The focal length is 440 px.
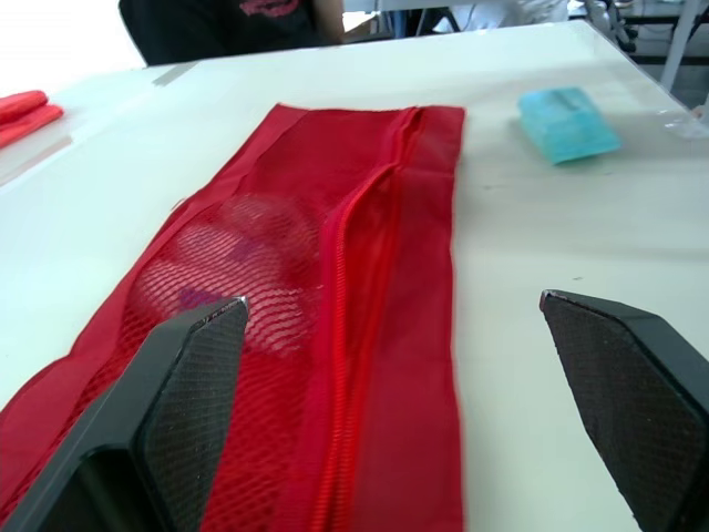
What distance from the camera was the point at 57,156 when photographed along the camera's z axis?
1.414 feet

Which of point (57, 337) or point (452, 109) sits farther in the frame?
point (452, 109)

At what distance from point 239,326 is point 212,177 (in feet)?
0.83

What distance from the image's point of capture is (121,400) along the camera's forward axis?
6.1cm

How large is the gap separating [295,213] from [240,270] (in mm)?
53

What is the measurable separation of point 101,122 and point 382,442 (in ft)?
1.72

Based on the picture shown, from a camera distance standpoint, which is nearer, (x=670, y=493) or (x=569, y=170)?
(x=670, y=493)

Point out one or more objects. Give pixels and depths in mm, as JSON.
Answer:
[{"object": "zip", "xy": [340, 334], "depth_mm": 173}]

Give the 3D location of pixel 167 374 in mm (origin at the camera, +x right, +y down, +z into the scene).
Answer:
(-28, 16, 65)

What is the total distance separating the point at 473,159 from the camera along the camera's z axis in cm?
29.8

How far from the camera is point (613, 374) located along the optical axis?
0.247 feet

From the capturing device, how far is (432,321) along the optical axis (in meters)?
0.18

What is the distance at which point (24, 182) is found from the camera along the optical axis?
0.39 meters

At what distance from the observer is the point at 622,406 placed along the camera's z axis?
0.240 feet

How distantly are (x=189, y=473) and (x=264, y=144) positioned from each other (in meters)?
0.32

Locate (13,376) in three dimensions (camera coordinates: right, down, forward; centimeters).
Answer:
(-15.1, 4.8, 18.9)

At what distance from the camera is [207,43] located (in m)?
0.81
